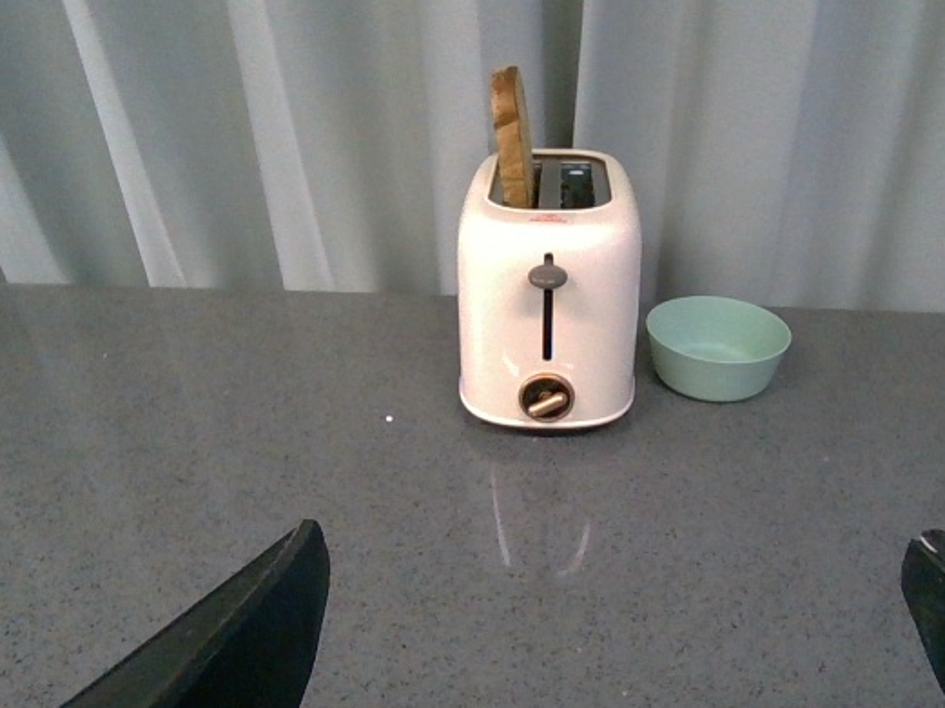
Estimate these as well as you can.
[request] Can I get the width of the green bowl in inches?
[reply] About 4.6 inches, judging by the image.
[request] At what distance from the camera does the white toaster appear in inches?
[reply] Maybe 18.5 inches.
